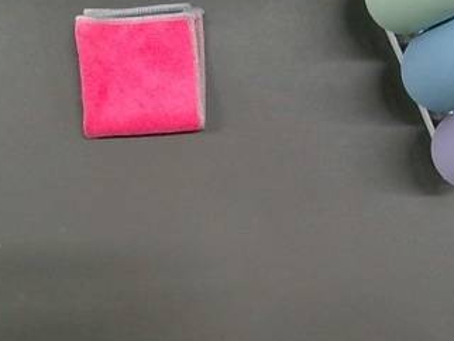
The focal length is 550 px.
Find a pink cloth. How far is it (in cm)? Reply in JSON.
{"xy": [140, 54], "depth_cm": 52.7}
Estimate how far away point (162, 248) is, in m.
0.59
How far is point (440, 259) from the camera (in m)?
0.59
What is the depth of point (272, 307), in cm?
60.6
